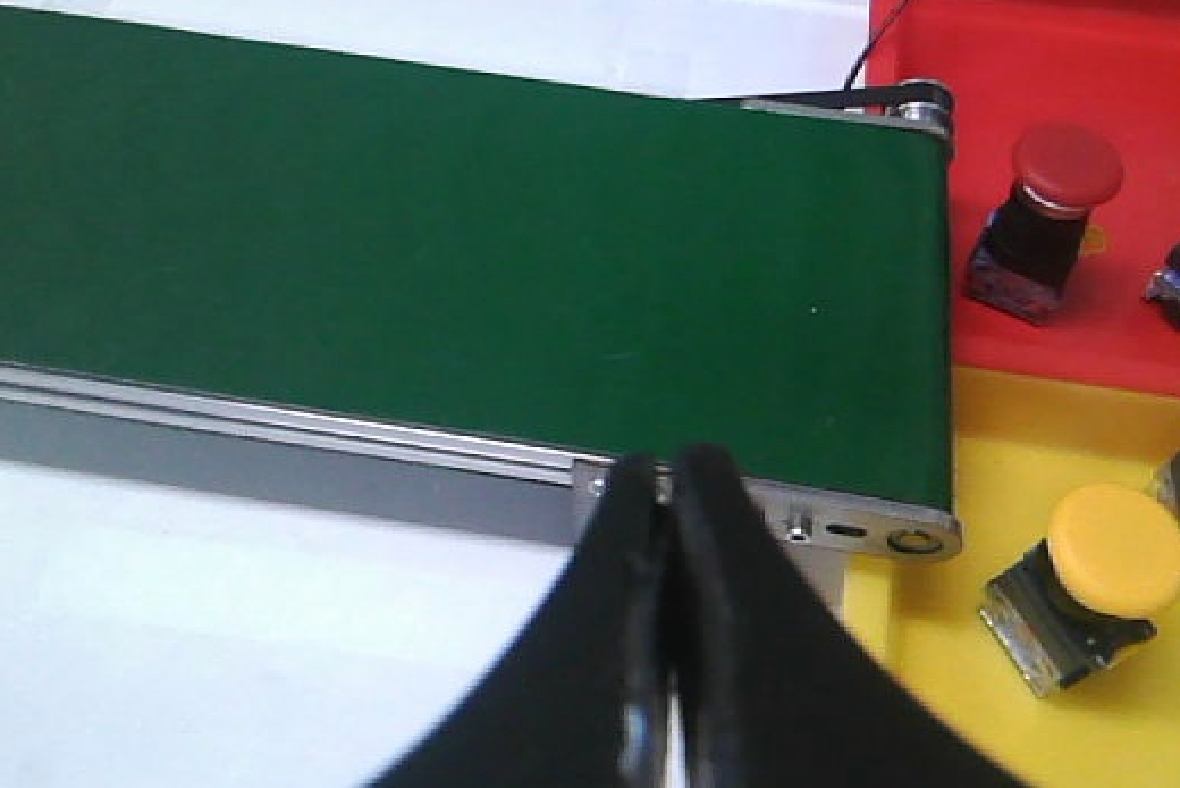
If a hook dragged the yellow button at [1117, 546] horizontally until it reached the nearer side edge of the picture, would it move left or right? right
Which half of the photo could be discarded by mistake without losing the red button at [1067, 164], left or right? left
